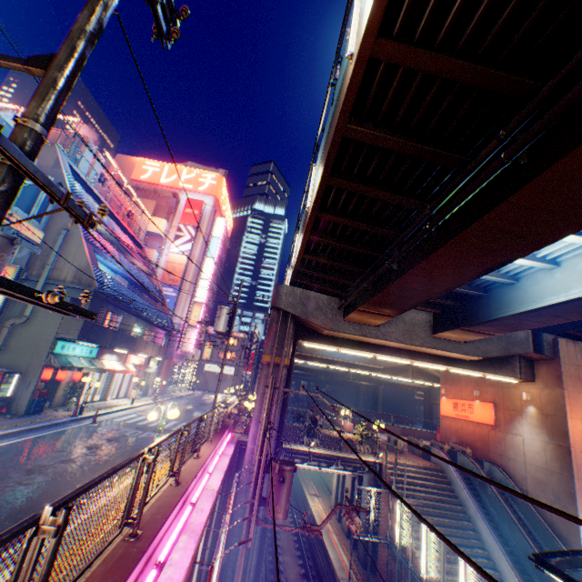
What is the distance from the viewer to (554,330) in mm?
17953

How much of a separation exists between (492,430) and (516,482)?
332cm

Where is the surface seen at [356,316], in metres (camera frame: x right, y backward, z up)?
(3.61, -15.95, -1.37)

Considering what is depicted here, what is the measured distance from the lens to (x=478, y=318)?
1361cm

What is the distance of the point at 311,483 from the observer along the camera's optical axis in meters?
31.7

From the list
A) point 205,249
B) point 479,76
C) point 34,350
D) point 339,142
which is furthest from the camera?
point 205,249

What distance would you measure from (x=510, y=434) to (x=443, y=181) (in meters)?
20.4

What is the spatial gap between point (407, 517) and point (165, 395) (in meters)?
30.0

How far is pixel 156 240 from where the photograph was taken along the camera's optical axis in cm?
4134

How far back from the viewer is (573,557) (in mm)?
7500

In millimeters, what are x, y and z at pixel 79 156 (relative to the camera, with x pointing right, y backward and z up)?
(-16552, -22781, 10501)

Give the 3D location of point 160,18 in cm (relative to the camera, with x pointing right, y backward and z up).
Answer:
(-170, -379, 354)

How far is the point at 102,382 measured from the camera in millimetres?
28266

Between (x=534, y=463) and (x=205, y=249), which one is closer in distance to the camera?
(x=534, y=463)

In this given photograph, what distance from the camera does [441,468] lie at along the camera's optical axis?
1903 centimetres

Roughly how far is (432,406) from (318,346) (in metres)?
44.3

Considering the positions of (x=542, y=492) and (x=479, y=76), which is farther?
(x=542, y=492)

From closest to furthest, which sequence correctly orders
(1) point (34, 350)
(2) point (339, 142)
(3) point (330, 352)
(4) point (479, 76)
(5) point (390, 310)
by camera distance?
1. (4) point (479, 76)
2. (2) point (339, 142)
3. (5) point (390, 310)
4. (1) point (34, 350)
5. (3) point (330, 352)

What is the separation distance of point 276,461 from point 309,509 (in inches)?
825

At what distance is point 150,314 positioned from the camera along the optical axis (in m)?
24.8

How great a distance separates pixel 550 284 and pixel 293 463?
11120 millimetres

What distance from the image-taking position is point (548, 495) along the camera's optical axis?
1644 cm

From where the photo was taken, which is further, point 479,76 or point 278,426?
point 278,426
